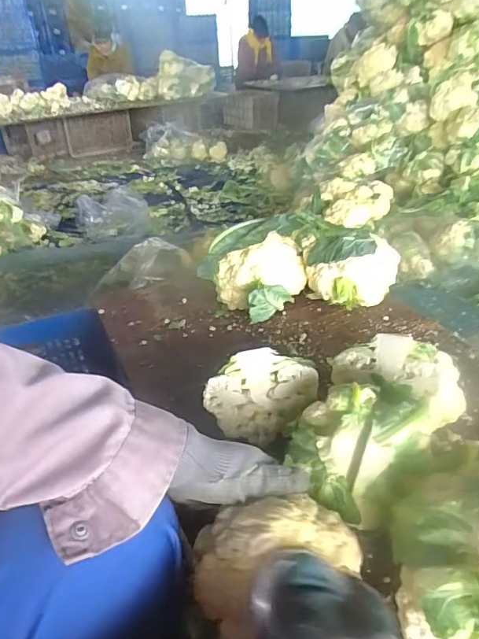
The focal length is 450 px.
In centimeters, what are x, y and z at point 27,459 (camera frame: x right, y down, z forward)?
(-14.4, 9.5, 30.6)

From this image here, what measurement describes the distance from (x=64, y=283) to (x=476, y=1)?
1830 mm

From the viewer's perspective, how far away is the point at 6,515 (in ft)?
1.08

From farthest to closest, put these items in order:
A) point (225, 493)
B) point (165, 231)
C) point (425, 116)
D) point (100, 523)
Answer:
point (165, 231), point (425, 116), point (225, 493), point (100, 523)

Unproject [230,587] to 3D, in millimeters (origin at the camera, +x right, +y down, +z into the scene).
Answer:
(-7, 203, 342)

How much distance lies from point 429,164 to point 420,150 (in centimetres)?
10.1

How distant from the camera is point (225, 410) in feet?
1.82

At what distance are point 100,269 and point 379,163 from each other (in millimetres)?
1146

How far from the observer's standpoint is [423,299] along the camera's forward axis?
4.607 ft

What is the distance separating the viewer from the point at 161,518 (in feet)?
1.17

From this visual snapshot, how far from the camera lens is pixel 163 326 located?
0.81m

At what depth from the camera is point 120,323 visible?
82.8 centimetres

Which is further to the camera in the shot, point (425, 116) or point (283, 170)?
point (283, 170)

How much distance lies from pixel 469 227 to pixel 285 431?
0.99m

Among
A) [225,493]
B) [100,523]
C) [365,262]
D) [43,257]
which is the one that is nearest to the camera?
[100,523]

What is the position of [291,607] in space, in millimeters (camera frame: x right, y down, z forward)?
(33, 184, 290)

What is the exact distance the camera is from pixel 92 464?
1.038ft

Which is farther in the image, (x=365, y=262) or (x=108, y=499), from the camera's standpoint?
(x=365, y=262)

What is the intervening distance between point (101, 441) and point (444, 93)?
1.72 metres

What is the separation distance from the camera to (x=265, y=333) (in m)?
0.77

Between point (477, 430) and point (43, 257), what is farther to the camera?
point (43, 257)

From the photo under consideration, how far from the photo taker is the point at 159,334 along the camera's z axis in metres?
0.79

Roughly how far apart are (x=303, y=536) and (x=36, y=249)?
184.1 centimetres
